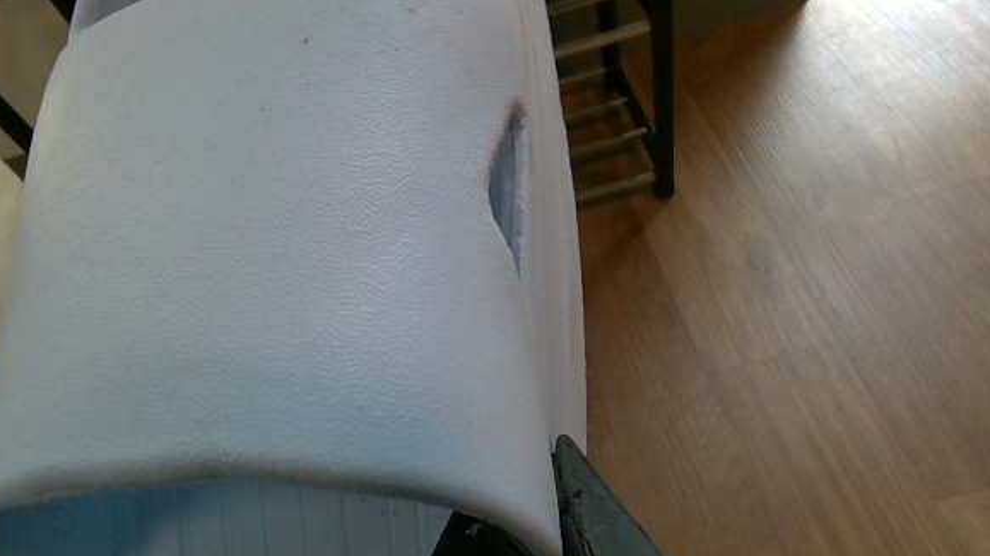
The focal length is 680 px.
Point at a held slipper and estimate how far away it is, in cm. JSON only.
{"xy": [272, 230], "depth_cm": 7.9}
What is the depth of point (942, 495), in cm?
49.6
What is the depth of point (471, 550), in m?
0.070
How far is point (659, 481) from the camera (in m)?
0.542
